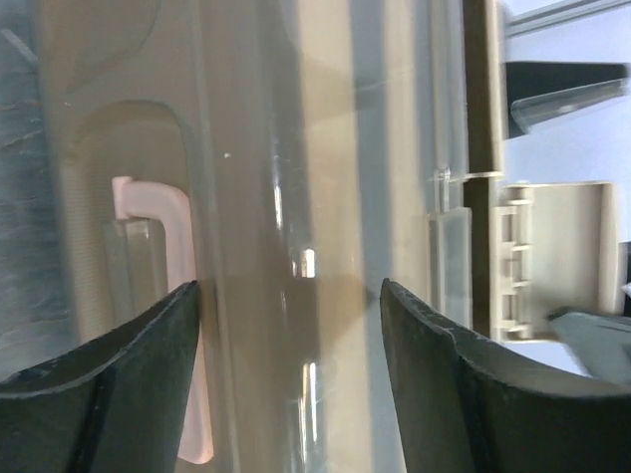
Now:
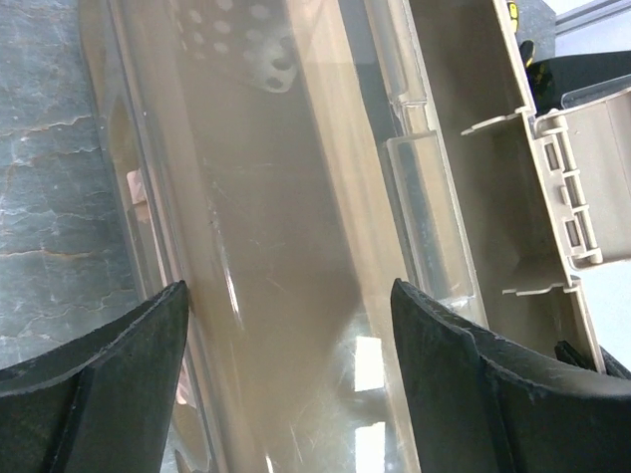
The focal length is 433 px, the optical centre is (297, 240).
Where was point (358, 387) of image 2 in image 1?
out of view
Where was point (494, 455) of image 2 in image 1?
on the gripper
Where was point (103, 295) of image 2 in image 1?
[5, 330]
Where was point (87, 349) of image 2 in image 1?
on the gripper
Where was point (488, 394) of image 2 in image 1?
on the gripper
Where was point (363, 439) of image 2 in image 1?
out of view
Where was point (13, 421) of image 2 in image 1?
on the gripper
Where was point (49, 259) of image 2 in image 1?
out of view
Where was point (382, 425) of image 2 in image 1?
out of view
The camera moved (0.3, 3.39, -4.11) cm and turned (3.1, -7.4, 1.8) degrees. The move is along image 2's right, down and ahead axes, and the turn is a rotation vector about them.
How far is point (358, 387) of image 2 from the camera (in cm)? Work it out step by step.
Same point in image 1: out of view, so can't triangulate
Estimated depth ≈ 16.5 cm
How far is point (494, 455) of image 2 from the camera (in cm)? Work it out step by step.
Same point in image 1: it moves with the camera, so can't triangulate
Estimated depth ≈ 7.5 cm
